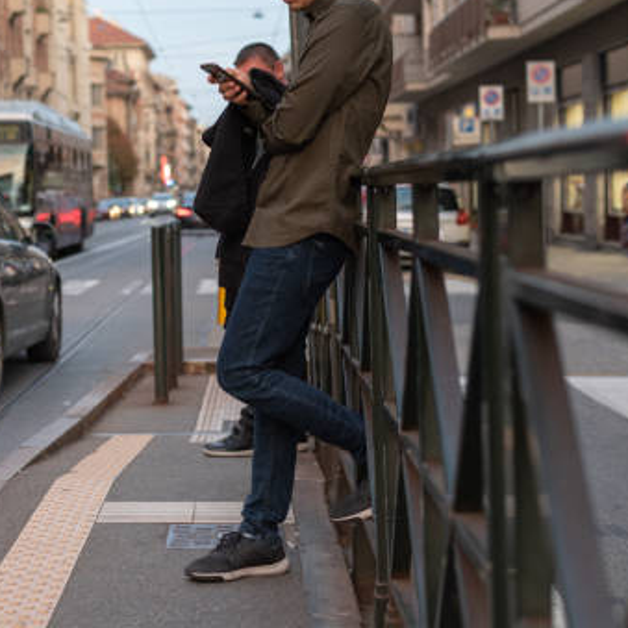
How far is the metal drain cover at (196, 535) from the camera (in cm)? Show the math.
Edges: (168, 527), (236, 526)
Actual size: about 25.1 cm
Apparent size = sqrt((236 - 168)^2 + (527 - 526)^2) = 68 px
Focal length: about 1340 px
Distance from the camera = focal length * actual size / apparent size = 1340 * 25.1 / 68 = 494.6 cm
